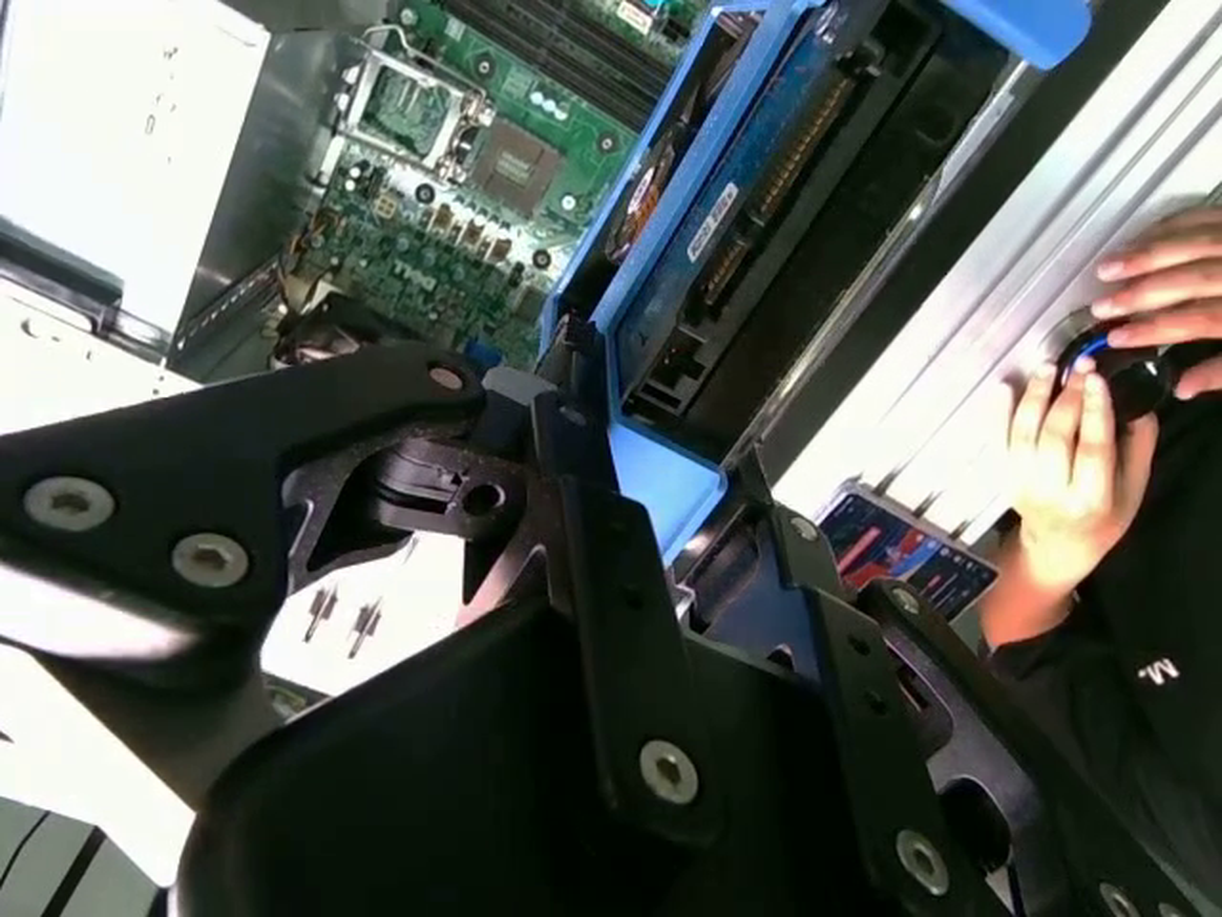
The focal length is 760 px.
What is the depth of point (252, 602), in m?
0.065
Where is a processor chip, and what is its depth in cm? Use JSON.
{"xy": [516, 170], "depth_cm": 41.6}
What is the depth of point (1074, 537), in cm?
51.6
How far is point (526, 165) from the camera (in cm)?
41.5
